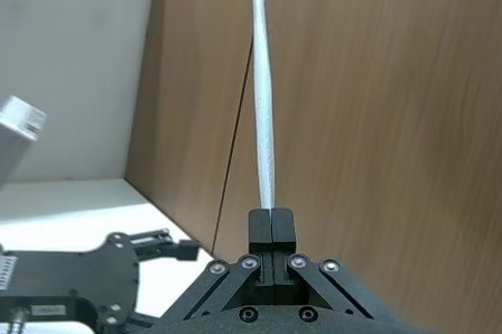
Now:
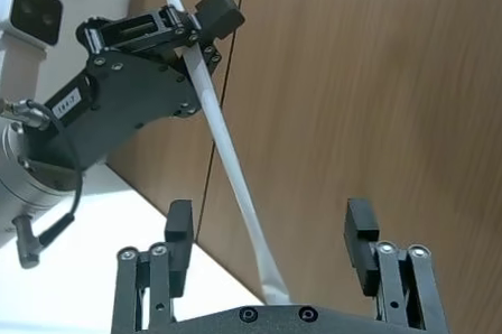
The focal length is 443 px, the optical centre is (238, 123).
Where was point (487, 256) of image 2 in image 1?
[491, 269]
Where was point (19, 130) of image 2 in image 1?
moved
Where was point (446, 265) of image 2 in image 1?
[452, 277]
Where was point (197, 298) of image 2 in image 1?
hidden
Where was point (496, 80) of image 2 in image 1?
[497, 104]
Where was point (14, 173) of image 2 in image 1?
moved
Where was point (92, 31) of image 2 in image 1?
moved
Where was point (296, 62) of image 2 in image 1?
[309, 84]
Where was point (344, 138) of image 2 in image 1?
[355, 156]
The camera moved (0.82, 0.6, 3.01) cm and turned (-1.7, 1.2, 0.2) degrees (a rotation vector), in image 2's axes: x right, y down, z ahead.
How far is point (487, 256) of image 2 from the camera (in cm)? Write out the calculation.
Same point in image 1: (491, 269)
Lens distortion: small
With the camera's turn undone = (491, 269) rotated by (1.7, -1.2, -0.2) degrees = (477, 252)
Parallax in x = 477 - 487 = -10 px
Pixels from centre = 477 - 238 = 239 px
Depth = (focal length * move right - pixels from centre * move ahead) / parallax = (443 * 0.82 - 239 * 3.01) / (-10) = (363.26 - 719.39) / (-10) = -356.13 / (-10) = 35.6 cm
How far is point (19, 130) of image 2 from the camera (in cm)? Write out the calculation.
Same point in image 1: it moved, so can't triangulate
Estimated depth ~ 26.9 cm
